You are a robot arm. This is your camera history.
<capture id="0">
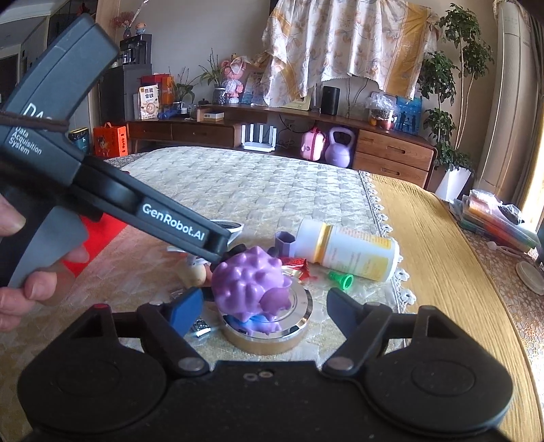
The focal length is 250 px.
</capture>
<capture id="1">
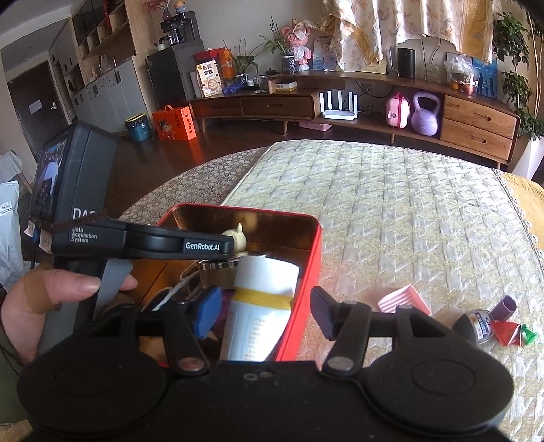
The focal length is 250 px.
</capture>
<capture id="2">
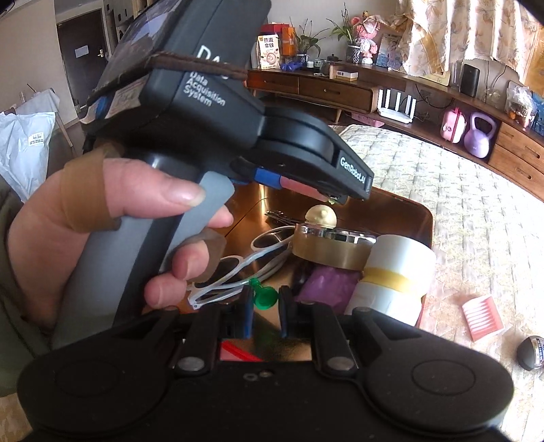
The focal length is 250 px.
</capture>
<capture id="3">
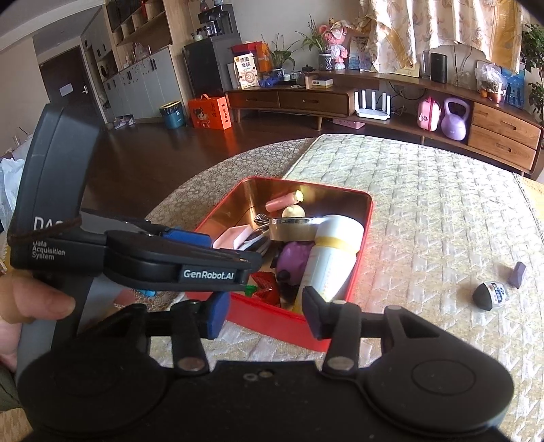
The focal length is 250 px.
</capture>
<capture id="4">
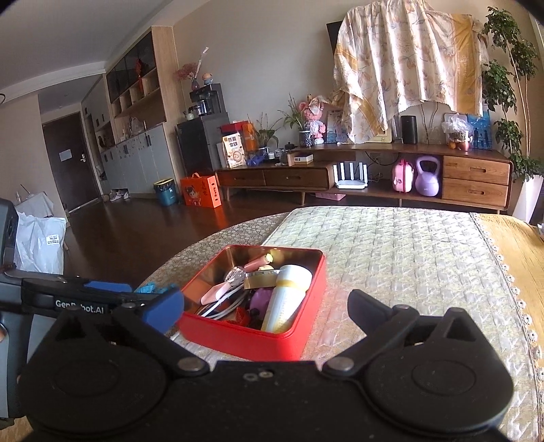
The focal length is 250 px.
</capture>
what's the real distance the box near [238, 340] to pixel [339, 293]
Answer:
185 millimeters
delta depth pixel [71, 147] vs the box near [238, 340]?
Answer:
3495 millimeters
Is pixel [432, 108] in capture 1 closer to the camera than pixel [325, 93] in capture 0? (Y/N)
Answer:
Y
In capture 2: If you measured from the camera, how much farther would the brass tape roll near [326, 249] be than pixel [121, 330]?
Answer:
104 millimeters
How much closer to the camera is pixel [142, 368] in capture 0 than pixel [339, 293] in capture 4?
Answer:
335 millimeters
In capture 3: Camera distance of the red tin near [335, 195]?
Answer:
315 millimeters
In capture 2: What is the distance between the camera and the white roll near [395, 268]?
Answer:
130 millimeters
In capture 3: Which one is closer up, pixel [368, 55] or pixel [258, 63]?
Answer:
pixel [368, 55]
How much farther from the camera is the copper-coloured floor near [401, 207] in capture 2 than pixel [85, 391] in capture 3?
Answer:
175 millimeters
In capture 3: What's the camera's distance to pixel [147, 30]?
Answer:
2181 millimeters
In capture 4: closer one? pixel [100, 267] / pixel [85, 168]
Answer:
pixel [100, 267]
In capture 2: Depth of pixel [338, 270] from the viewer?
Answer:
166 millimeters
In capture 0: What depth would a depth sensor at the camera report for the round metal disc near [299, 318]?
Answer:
182 millimeters
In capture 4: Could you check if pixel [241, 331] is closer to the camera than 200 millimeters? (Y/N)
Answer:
N
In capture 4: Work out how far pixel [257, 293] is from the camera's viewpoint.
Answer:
339 millimeters
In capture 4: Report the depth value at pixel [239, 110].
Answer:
2358 millimeters
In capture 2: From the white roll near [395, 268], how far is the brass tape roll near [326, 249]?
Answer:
53 millimeters
